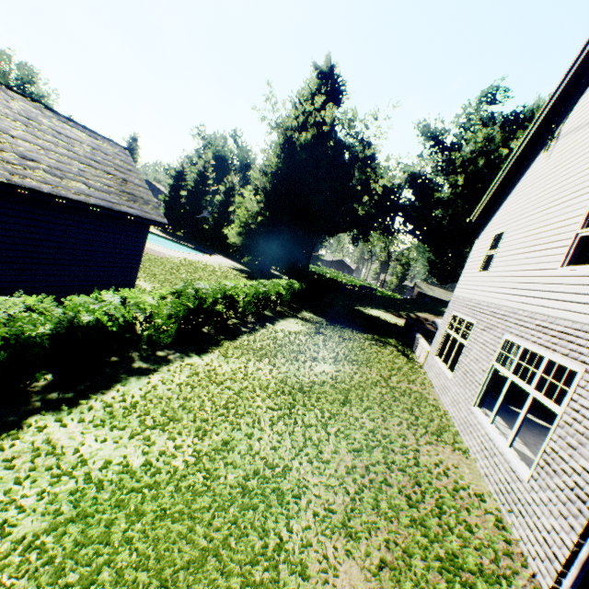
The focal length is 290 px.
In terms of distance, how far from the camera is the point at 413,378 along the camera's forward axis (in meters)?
10.8

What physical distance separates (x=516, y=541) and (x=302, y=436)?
3643mm

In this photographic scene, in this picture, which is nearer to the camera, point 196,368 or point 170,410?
point 170,410

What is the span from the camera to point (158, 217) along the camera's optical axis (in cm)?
1126

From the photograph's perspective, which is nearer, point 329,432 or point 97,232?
point 329,432

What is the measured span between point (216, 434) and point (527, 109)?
171 ft

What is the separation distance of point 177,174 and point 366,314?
40.5 meters

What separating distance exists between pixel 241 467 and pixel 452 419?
21.4ft

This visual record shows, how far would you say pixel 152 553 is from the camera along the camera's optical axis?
3232 millimetres

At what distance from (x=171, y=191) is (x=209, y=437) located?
5314 centimetres

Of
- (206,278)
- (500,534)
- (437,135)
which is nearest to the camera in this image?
(500,534)

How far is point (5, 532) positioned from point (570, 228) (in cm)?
1020

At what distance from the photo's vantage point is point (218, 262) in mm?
33125

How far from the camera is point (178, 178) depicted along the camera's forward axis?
49.0 meters

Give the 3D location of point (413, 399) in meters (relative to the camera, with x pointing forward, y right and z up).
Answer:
(8.74, 3.54, -3.13)

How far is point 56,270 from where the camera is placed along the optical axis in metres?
8.48

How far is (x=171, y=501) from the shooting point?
3863 millimetres

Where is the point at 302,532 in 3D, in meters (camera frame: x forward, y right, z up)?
(3.91, 0.10, -3.16)

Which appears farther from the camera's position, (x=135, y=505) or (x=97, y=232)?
(x=97, y=232)

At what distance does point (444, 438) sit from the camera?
23.2ft

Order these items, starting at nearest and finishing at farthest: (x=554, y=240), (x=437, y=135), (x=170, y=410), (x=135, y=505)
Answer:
(x=135, y=505)
(x=170, y=410)
(x=554, y=240)
(x=437, y=135)

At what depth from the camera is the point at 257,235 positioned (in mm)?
32344

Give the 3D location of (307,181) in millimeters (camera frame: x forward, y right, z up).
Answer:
(31391, 1422, 12017)
